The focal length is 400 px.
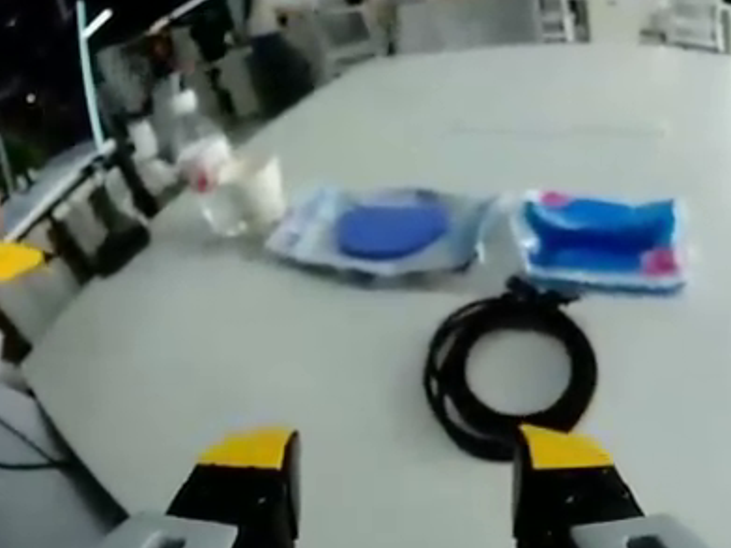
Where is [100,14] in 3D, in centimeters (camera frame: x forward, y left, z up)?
(317.1, 325.7, 302.0)

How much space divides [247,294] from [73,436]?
0.228 metres

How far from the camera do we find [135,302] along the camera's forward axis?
0.408 meters

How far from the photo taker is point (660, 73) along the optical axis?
0.532 metres

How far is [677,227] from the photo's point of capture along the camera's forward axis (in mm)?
225

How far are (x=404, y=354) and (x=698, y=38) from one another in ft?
11.080

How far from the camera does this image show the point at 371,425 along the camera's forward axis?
0.225 m

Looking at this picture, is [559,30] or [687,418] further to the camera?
[559,30]

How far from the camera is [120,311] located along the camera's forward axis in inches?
15.91

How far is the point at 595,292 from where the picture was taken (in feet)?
0.803

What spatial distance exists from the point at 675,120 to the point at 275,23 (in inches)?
138.60

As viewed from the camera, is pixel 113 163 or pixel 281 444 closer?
pixel 281 444

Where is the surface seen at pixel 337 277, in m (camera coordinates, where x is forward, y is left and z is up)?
(0.339, 0.024, -0.003)

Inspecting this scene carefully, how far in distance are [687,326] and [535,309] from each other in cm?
11.0

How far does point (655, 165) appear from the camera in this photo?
330 millimetres

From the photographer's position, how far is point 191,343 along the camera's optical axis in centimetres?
32.7

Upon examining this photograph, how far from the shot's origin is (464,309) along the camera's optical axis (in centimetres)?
25.5

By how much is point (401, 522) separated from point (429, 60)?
3.309 ft

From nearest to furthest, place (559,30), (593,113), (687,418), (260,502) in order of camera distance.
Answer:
1. (260,502)
2. (687,418)
3. (593,113)
4. (559,30)

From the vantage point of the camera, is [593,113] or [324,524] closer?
[324,524]

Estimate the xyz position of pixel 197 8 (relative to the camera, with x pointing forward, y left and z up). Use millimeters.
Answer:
(3390, 1928, 2898)

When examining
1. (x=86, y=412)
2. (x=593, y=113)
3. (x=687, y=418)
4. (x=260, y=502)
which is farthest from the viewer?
(x=593, y=113)

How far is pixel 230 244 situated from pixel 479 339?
12.10 inches
